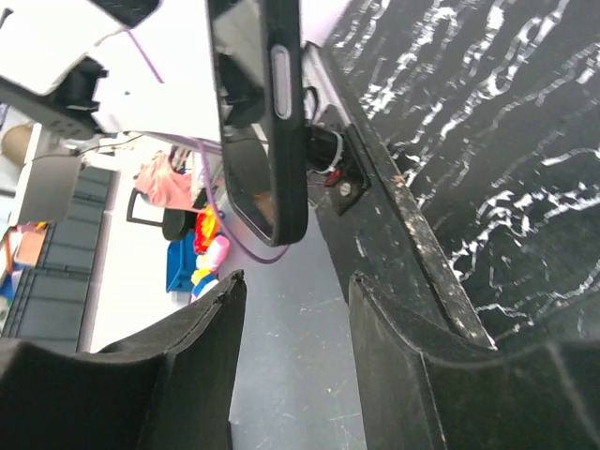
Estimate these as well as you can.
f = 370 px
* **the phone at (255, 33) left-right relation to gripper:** left
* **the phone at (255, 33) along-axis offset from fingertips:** 2.9 centimetres
